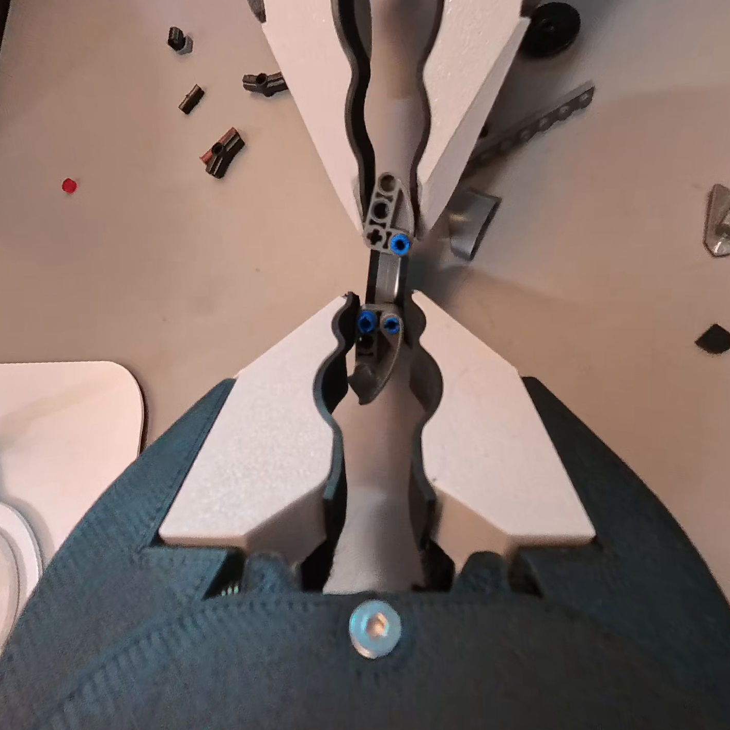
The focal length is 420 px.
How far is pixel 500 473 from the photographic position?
73 millimetres

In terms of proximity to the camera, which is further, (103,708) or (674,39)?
(674,39)

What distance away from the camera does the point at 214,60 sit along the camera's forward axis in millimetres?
223

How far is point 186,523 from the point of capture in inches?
2.66

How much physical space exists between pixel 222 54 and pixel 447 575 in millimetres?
276

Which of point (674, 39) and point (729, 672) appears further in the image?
point (674, 39)

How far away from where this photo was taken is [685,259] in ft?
0.442

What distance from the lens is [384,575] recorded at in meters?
0.158

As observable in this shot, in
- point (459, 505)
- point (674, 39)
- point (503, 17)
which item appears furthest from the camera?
point (674, 39)

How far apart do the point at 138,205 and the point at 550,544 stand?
25.2 cm

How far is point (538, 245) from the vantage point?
152 mm

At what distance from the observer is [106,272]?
0.755 feet

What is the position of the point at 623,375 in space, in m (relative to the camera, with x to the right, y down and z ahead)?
(0.088, 0.003, 0.138)

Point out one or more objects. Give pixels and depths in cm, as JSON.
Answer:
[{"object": "lego assembly", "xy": [385, 272], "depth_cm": 13.4}, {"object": "matte beige table", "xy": [635, 326], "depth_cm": 13.8}]

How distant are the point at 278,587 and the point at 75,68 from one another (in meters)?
0.350

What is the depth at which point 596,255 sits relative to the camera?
0.475ft

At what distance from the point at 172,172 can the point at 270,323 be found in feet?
0.360

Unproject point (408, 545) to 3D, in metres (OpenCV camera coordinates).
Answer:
(0.017, 0.066, 0.157)
